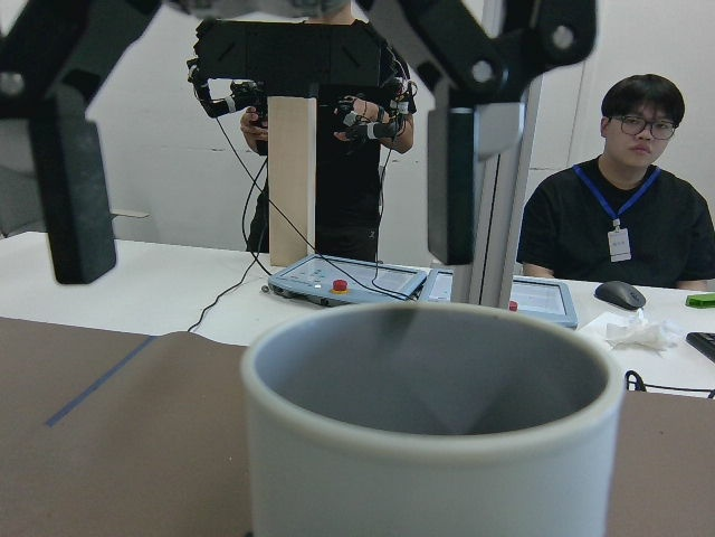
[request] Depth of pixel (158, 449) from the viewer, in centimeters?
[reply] About 46.0 cm.
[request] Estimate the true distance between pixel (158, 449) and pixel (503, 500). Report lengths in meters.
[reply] About 0.442 m.
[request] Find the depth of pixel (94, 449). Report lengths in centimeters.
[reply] About 45.7 cm.
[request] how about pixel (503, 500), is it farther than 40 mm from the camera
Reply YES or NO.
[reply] YES.
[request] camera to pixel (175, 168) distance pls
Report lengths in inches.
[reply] About 100.8 in.
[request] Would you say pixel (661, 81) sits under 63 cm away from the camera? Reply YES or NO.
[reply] NO.
